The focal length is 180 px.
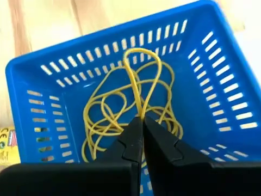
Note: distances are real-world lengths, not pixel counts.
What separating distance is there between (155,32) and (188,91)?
0.206 feet

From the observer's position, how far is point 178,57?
0.169 meters

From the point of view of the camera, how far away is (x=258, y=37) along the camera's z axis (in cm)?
17.6

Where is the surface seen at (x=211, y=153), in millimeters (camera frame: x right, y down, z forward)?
(63, 43, 137)

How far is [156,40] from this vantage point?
0.471 ft

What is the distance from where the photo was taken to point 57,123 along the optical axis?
145 mm

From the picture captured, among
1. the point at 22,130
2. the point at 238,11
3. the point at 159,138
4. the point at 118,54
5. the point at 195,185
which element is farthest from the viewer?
the point at 238,11

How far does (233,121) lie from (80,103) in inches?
5.08

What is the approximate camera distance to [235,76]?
11.9 centimetres

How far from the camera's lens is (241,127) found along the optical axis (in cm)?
12.7

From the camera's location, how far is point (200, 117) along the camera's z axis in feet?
0.517

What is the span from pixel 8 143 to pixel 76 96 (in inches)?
2.59

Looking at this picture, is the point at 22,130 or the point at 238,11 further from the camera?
the point at 238,11

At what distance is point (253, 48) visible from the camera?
174 millimetres

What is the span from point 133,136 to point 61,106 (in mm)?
104

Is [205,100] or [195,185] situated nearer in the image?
[195,185]

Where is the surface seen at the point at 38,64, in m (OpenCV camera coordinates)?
(-0.066, -0.024, 0.125)
